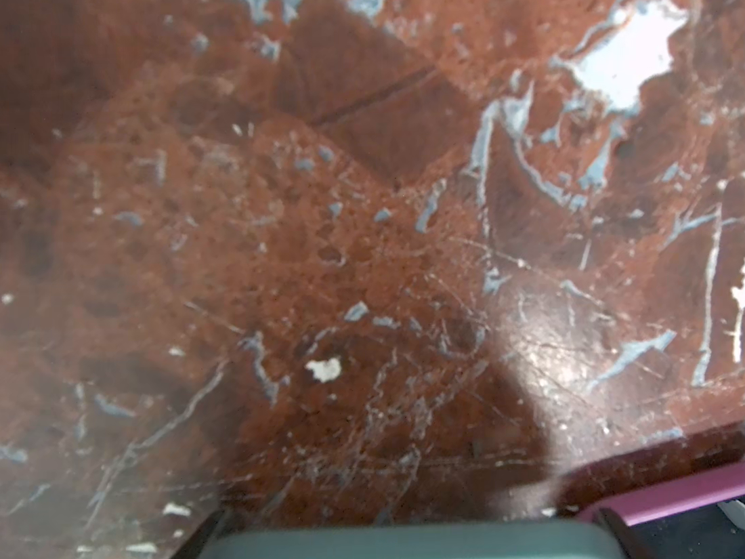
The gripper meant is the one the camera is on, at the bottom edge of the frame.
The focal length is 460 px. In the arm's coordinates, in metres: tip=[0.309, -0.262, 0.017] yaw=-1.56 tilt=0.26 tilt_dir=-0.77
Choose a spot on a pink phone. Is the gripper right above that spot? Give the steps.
Pink phone: at (712, 486)
Going straight down, the gripper lands at: (410, 506)
Offset right in the image ≈ 0.068 m
Offset up in the image ≈ 0.003 m
Image right, in the arm's axes = (cos(yaw), sin(yaw)) = (cos(-1.56), sin(-1.56)) = (0.011, -1.000)
Image up, in the arm's axes = (-sin(yaw), cos(yaw)) = (1.000, 0.011)
Move = offset right * image right + offset up * image up = 0.068 * (0.011, -1.000) + 0.003 * (1.000, 0.011) = (0.004, -0.068) m
New position = tip + move = (0.309, -0.262) + (0.004, -0.068) = (0.313, -0.330) m
Distance to move = sqrt(0.004^2 + (-0.068)^2) = 0.068 m
Lined up (within 0.02 m)? 0.068 >= 0.02, so no
